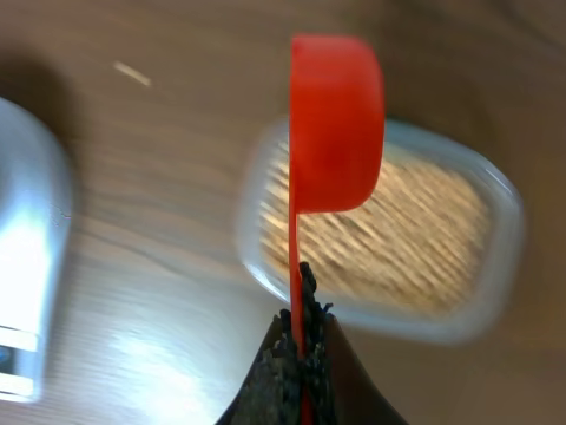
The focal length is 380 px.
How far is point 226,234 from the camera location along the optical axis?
29.9 centimetres

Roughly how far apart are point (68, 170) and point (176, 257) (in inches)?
4.05

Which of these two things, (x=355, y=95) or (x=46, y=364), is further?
(x=46, y=364)

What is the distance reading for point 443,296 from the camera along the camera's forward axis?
25.0 centimetres

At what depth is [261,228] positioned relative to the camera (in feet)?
0.763

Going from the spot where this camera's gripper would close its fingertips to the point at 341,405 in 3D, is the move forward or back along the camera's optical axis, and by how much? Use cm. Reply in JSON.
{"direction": "back", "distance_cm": 3.7}

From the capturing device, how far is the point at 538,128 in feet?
0.969

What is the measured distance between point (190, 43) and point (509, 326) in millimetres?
338

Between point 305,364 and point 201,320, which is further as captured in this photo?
point 201,320

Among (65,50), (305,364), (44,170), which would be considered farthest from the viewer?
(65,50)

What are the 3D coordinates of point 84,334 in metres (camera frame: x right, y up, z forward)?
(-0.156, -0.096, 0.305)

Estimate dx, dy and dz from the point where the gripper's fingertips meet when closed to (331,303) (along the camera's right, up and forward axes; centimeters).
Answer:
(2.8, -2.2, 14.3)

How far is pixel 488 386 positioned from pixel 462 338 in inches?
1.89

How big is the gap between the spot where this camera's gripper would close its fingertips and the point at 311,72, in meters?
0.078

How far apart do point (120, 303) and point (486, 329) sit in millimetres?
295

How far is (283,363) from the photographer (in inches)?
2.92

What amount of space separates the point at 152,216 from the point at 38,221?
75 mm

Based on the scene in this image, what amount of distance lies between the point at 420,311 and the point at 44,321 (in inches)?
10.55

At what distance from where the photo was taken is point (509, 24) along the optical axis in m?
0.289

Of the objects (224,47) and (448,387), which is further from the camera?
(448,387)

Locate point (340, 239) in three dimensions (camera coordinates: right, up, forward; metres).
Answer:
(0.037, -0.017, 0.249)

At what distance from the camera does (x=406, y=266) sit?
25.4 centimetres

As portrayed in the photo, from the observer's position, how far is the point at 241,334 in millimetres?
306

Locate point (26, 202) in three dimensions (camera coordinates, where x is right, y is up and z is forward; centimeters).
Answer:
(-17.1, 0.7, 25.8)

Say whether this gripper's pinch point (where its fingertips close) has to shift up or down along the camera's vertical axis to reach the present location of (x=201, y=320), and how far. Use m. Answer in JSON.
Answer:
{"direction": "down", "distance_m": 0.051}

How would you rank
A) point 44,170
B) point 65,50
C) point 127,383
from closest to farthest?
point 44,170 → point 65,50 → point 127,383

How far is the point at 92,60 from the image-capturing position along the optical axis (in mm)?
288
